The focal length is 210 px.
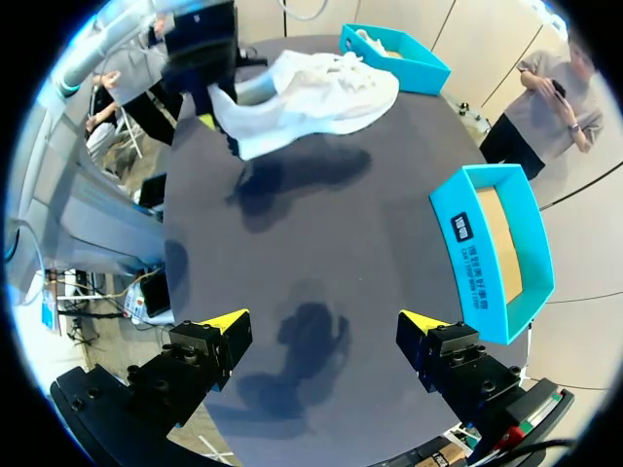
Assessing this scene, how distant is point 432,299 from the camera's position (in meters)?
0.392

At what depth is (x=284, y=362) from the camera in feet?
1.128

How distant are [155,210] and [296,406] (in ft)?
3.736

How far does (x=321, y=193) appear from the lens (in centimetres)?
42.8

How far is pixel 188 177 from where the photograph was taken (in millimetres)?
417

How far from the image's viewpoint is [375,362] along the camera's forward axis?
0.355 meters

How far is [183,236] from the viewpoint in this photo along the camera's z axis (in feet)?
1.258

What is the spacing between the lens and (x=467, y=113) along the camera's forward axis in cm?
169.5

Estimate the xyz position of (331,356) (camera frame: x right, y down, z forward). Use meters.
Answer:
(0.013, 0.228, 0.353)

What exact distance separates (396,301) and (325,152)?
36.7 cm

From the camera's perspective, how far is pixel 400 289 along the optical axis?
39.3 centimetres

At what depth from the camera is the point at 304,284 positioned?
0.383 meters

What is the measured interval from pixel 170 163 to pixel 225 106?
1.228ft

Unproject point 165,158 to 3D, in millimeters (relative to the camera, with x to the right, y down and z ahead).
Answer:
(-1354, -695, 1256)

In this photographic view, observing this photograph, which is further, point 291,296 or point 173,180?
point 173,180

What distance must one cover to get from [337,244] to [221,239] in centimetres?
24.1

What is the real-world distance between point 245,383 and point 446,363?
0.421 meters

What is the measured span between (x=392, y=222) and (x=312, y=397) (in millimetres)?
411

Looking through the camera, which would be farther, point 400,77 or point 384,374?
point 400,77

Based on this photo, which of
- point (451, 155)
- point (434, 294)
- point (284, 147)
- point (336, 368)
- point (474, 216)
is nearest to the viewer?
point (474, 216)

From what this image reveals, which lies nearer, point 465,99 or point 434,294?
point 434,294

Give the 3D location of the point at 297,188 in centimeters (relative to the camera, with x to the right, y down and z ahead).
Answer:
(-5.8, -10.9, 42.6)

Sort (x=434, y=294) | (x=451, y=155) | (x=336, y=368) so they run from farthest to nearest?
(x=451, y=155), (x=434, y=294), (x=336, y=368)
